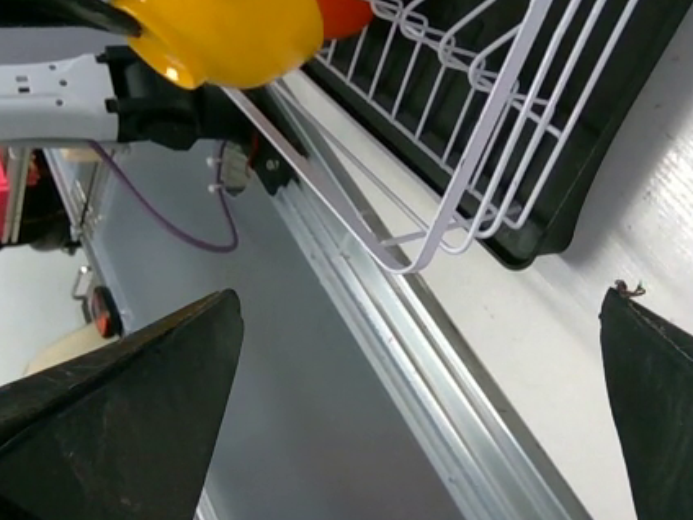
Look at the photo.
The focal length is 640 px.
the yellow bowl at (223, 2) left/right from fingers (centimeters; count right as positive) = -9
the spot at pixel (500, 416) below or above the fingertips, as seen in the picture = below
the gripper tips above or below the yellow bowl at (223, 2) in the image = below
